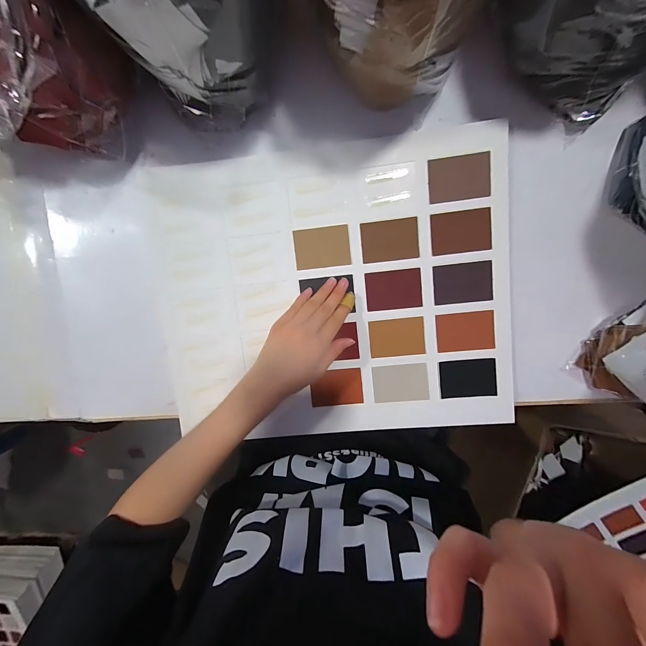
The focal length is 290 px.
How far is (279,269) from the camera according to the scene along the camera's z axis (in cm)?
35.8

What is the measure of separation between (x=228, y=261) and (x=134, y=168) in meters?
0.161

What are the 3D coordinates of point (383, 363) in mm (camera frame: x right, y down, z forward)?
(78, 52, 368)

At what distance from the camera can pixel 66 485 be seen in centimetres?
134.9

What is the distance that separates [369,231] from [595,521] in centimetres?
80.6

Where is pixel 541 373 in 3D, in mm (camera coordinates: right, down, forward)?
(273, 63, 359)

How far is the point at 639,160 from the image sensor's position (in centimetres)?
29.1

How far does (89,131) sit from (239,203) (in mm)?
155

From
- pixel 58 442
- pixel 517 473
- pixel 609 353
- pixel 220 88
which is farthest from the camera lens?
pixel 58 442

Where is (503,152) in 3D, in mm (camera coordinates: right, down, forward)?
(201, -191, 320)

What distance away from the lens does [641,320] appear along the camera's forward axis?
309mm

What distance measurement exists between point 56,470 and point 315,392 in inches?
63.17

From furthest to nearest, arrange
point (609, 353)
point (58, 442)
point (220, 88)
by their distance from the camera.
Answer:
point (58, 442) > point (609, 353) > point (220, 88)

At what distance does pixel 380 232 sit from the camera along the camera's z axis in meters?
0.347

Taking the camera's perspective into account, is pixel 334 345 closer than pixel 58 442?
Yes

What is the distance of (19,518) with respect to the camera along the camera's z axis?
140.8cm

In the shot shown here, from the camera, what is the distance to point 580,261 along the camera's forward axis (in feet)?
1.099

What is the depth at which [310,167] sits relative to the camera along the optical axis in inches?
13.31

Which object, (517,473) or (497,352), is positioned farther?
(517,473)

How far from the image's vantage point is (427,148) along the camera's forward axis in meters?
0.328

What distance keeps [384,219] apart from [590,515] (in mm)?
802

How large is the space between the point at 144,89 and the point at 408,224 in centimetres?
33.4

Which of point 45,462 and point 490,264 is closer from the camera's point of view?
point 490,264
